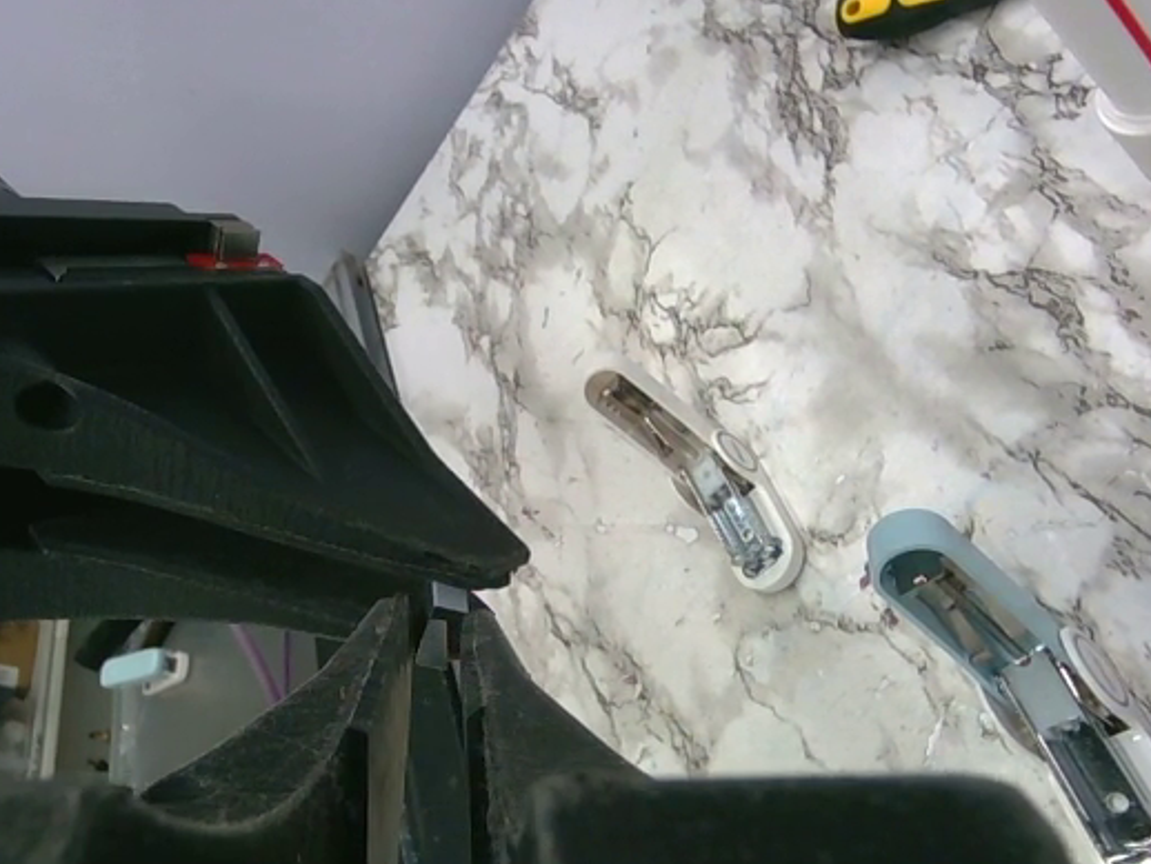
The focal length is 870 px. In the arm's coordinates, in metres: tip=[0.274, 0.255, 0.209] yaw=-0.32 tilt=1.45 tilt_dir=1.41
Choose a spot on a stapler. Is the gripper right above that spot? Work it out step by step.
Stapler: pixel (1049, 685)
Spot straight below the gripper: (437, 626)
Offset right in the image ≈ 0.034 m
Offset up in the image ≈ 0.013 m (measured in the arm's xy plane; from this camera angle, the point appears below the landing spot)
Image right, in the arm's axes = (cos(yaw), sin(yaw)) = (cos(-0.32), sin(-0.32)) = (0.949, -0.315)
Image up, in the arm's axes = (-sin(yaw), cos(yaw)) = (0.315, 0.949)
Move = offset right × image right + offset up × image up = 0.034 × (0.949, -0.315) + 0.013 × (0.315, 0.949) = (0.036, 0.002) m
Goal = tip + move = (0.274, 0.255) + (0.036, 0.002) = (0.310, 0.257) m
Length of the move = √(0.036² + 0.002²) = 0.036 m
Lined up (within 0.02 m)? 0.036 ≥ 0.02, so no
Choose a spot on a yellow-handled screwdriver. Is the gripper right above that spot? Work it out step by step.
Yellow-handled screwdriver: pixel (867, 18)
Spot straight below the gripper: (437, 626)
Offset right in the image ≈ 0.050 m
Offset up in the image ≈ 0.278 m
Image right, in the arm's axes = (cos(yaw), sin(yaw)) = (cos(-0.32), sin(-0.32)) = (0.949, -0.315)
Image up, in the arm's axes = (-sin(yaw), cos(yaw)) = (0.315, 0.949)
Move = offset right × image right + offset up × image up = 0.050 × (0.949, -0.315) + 0.278 × (0.315, 0.949) = (0.135, 0.248) m
Goal = tip + move = (0.274, 0.255) + (0.135, 0.248) = (0.409, 0.503) m
Length of the move = √(0.135² + 0.248²) = 0.282 m
Lined up (within 0.02 m)? 0.282 ≥ 0.02, so no
